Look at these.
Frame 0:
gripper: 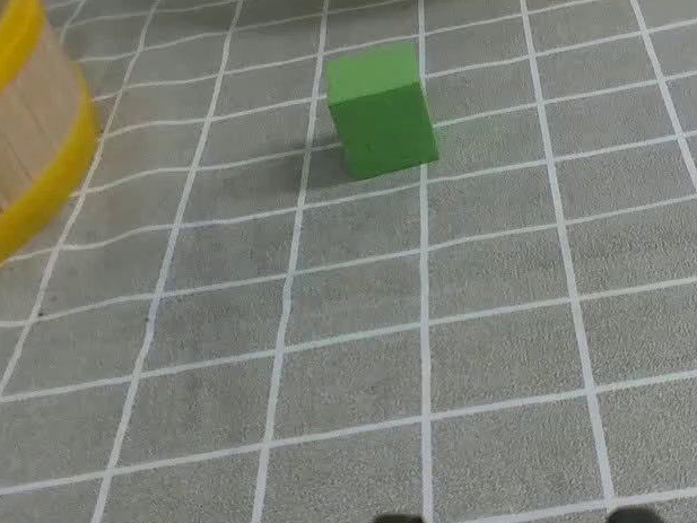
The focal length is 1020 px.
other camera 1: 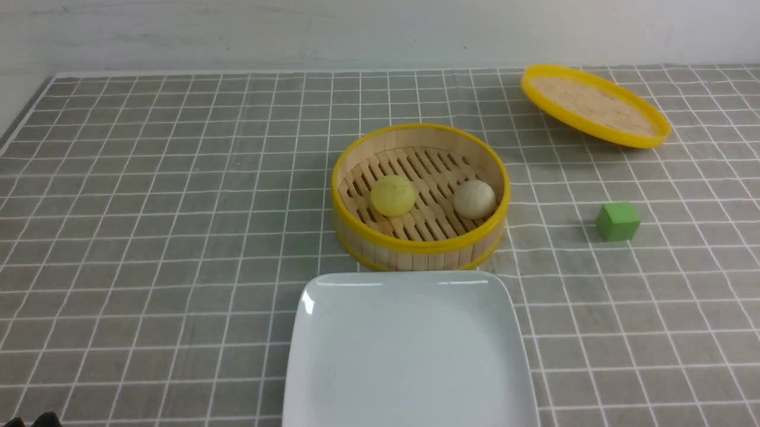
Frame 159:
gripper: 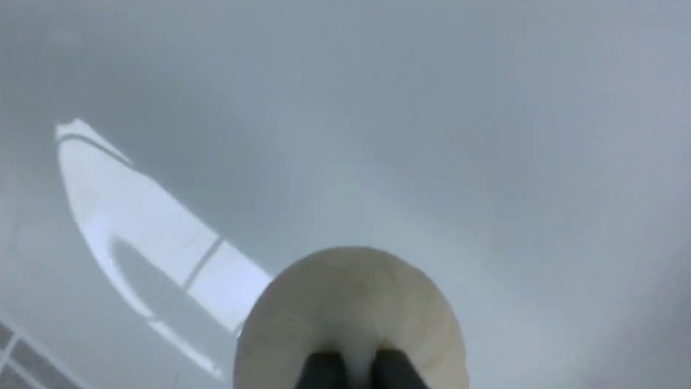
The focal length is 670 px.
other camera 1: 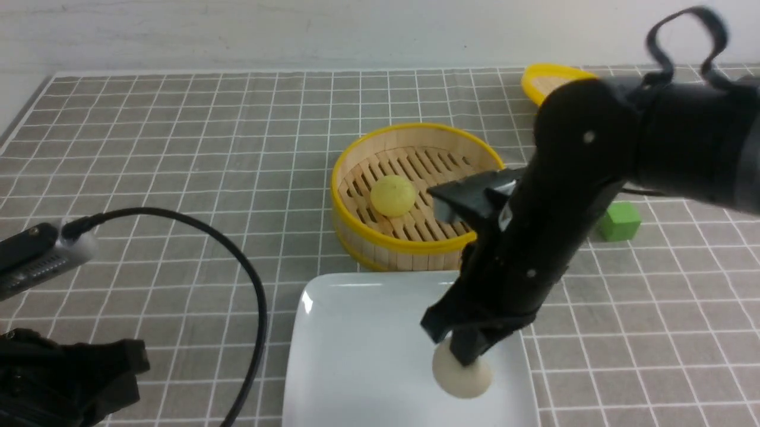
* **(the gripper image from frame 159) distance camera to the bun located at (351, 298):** 11.9cm
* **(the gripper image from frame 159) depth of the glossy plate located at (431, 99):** 19.8cm
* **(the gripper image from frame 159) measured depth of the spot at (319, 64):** 20.5cm
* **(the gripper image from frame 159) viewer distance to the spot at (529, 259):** 19.9cm
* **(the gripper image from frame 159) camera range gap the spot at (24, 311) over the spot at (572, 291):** 6.3cm
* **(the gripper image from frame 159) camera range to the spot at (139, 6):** 21.6cm
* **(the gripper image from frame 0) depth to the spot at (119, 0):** 60.8cm
